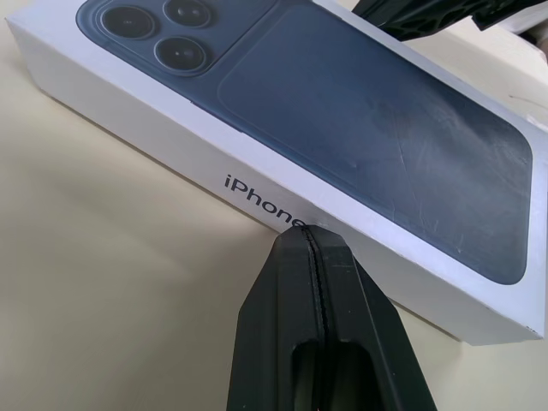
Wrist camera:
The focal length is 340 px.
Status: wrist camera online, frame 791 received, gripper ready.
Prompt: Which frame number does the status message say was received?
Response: Frame 791.

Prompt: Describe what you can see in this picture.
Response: A white box with a dark blue phone pictured on its top lies on a pale surface, with black gripper parts in front of it and at the top edge.

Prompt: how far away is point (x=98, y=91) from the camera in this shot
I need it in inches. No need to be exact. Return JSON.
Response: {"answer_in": 4}

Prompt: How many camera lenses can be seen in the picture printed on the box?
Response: There are three camera lenses.

